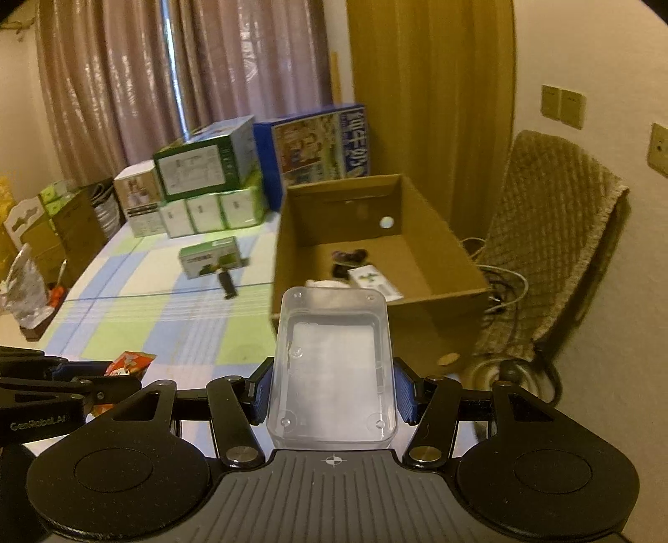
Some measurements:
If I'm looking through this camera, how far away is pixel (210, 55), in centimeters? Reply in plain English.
The depth of pixel (210, 55) is 119.5 cm.

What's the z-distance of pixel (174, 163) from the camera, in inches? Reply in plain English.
Pixel (174, 163) lies at roughly 23.8 in from the camera.

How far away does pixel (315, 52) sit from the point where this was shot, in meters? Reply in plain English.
Pixel (315, 52) appears at a camera distance of 1.241 m.

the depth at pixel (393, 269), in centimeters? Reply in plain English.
In this image, the depth of pixel (393, 269) is roughly 54.2 cm.

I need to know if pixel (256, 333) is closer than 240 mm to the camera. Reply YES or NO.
NO

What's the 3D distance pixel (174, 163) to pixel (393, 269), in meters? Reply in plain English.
A string stretched from pixel (174, 163) to pixel (393, 269) would measure 0.531 m.

